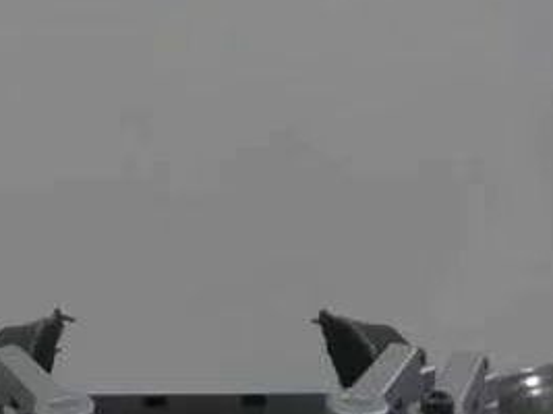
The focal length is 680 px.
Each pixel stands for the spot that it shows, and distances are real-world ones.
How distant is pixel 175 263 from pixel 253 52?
0.704 ft

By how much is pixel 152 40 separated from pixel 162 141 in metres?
0.098

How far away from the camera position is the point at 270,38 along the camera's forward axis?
65.6 cm

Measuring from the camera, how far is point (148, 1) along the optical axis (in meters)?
0.632

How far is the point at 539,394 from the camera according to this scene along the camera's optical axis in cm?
51.3

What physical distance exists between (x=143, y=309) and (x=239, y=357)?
99mm

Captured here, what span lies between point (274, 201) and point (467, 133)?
0.198 m

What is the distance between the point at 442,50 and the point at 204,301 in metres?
0.333

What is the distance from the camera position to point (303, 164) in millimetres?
662

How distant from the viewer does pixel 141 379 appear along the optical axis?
63.3 cm

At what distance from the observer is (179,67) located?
0.639 meters

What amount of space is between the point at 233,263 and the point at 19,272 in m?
0.201

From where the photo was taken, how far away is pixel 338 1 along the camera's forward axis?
2.195 feet

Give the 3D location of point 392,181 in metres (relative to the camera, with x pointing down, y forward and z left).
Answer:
(-0.026, 0.678, -0.106)

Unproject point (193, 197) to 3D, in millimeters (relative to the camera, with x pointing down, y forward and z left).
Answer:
(-9, 642, 80)

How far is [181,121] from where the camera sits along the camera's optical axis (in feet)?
2.100

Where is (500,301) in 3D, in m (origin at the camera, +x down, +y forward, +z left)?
(0.087, 0.691, -0.205)

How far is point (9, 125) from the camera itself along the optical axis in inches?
23.95
